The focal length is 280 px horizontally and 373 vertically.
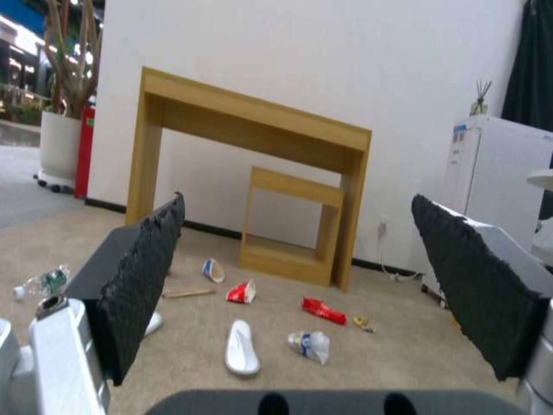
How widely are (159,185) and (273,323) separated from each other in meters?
1.419

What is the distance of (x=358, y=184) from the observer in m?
1.674

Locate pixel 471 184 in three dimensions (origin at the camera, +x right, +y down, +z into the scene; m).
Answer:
(1.246, -0.120, 1.786)

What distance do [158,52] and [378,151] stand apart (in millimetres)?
1814

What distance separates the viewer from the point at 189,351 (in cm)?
90.7

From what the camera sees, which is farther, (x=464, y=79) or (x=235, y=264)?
(x=464, y=79)

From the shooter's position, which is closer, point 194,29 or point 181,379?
point 181,379

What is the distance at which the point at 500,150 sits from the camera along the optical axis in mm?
1780

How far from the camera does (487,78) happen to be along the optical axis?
2356mm

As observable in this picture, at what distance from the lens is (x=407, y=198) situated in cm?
236.2

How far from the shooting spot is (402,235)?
7.827 ft

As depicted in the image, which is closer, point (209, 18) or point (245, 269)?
point (245, 269)

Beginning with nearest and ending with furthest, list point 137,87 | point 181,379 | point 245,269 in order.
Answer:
point 181,379, point 245,269, point 137,87

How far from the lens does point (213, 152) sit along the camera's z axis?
7.197 feet

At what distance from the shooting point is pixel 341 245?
1.786 m

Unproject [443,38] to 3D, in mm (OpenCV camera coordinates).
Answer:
(1362, -1058, 2281)

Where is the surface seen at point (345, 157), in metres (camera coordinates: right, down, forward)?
(0.472, -0.272, 1.957)

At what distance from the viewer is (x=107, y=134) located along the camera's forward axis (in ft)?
6.843

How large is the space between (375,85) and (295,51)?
681 mm

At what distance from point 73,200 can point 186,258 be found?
4.036ft

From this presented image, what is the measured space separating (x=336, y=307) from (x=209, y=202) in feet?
3.919

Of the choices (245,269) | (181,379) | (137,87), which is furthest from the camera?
(137,87)

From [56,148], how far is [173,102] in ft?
3.828
